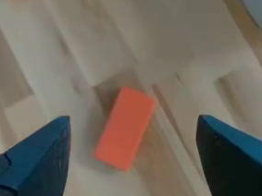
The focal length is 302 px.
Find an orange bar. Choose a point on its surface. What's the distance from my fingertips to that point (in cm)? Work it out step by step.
Where the fingertips would meet: pixel (137, 128), depth ≈ 10.9 cm
Orange bar: pixel (124, 129), depth ≈ 23.4 cm
Forward = object depth - fingertip depth = 23.4 - 10.9 = 12.5 cm
Right of the fingertips ≈ 0.2 cm
Down from the fingertips ≈ 2.2 cm
Straight-line distance = sqrt(forward^2 + right^2 + down^2) = sqrt(12.5^2 + 0.2^2 + 2.2^2) = 12.7 cm
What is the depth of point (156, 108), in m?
0.255
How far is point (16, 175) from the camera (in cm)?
6.4
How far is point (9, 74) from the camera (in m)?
0.256
